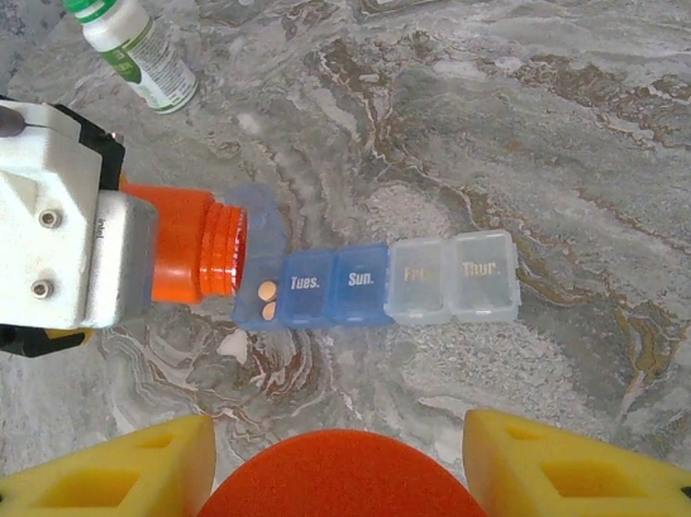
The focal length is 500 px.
> What horizontal direction, left or right, takes the orange bottle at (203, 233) to the pill box at (481, 287) in this picture?
Right
> Is the pill box at (481, 287) narrow enough relative to a 5.6 centimeters gripper opening? Return a boolean.
True
